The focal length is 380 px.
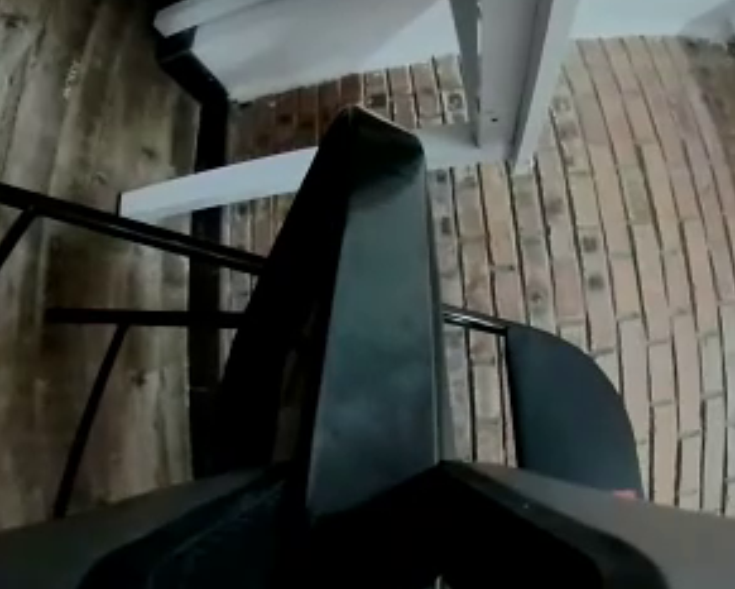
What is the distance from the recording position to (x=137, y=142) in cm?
69.0

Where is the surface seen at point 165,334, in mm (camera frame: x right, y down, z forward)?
(-430, 89, 760)

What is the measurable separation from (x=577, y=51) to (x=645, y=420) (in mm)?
797

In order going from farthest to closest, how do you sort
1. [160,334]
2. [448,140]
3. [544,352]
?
[160,334] > [448,140] > [544,352]

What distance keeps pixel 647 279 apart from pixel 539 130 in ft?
1.44

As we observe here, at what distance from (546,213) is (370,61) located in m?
0.53

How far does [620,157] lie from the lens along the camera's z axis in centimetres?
67.3

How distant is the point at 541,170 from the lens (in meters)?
0.71

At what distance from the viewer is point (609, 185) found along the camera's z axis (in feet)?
2.21

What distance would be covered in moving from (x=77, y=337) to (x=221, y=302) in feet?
1.07

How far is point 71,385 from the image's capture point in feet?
1.74

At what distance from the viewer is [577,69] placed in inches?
27.99

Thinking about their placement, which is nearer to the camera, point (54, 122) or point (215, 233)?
point (54, 122)

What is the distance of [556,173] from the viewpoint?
0.70 m

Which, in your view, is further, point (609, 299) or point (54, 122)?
point (609, 299)

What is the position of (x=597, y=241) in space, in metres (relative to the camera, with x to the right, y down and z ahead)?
(0.442, -0.099, 0.668)

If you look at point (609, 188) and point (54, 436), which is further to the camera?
point (609, 188)

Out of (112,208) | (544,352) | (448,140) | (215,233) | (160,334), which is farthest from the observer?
(215,233)

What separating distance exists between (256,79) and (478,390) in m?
0.86

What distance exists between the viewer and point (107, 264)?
620 millimetres

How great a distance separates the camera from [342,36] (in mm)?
736

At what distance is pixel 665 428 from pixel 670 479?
10.3 centimetres

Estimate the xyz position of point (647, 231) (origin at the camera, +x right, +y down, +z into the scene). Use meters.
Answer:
(0.550, -0.119, 0.647)
